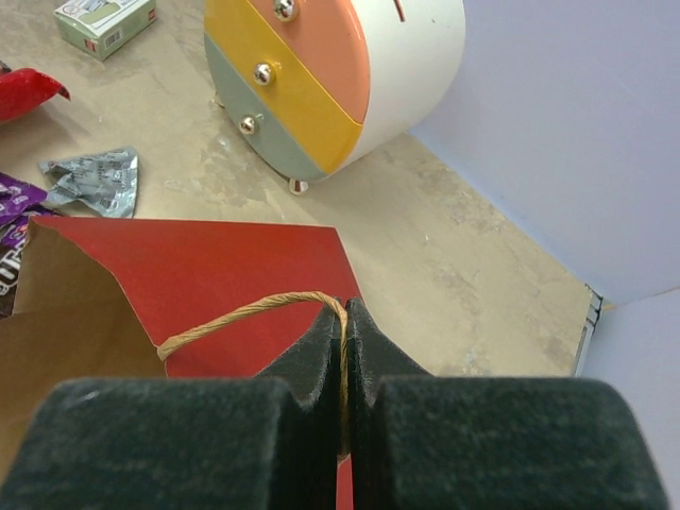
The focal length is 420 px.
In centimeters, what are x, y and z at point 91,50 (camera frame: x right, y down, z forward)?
(-30.2, -24.9, 48.8)

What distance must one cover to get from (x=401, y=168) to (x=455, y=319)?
23.6 cm

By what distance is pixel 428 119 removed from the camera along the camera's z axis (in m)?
0.646

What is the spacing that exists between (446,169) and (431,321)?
0.857 feet

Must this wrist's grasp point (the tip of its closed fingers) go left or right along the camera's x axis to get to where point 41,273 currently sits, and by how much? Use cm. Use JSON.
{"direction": "left", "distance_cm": 15.8}

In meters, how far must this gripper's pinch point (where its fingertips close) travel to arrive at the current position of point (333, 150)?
0.291

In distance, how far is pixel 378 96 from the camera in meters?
0.368

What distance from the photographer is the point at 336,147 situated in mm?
406

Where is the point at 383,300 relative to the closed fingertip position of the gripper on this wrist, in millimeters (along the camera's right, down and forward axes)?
(46, 34, 373)

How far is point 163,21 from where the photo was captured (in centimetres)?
56.0

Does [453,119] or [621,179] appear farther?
[453,119]

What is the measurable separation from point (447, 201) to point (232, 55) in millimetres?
362

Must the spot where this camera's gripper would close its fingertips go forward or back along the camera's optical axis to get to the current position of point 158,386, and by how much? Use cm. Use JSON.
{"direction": "back", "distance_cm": 11.5}

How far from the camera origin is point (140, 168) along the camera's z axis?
467 mm

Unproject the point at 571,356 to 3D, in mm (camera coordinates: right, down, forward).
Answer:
(331, 141, 610)

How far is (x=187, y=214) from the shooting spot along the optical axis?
0.468 metres

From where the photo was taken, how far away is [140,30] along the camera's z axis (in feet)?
1.757

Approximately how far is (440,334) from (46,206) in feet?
1.509

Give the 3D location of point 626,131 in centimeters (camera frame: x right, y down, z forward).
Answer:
(34.6, -16.0, 51.1)

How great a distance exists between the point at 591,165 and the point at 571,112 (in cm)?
8.3

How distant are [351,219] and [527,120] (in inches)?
10.97

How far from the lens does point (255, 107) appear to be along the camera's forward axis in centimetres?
46.1

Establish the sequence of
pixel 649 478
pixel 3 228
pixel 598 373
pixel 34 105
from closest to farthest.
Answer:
pixel 649 478 → pixel 3 228 → pixel 34 105 → pixel 598 373

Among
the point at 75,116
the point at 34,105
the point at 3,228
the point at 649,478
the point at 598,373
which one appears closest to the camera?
the point at 649,478

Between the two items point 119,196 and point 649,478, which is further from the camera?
point 119,196

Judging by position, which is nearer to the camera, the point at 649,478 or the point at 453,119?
the point at 649,478

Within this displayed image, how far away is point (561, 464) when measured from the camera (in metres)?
0.030
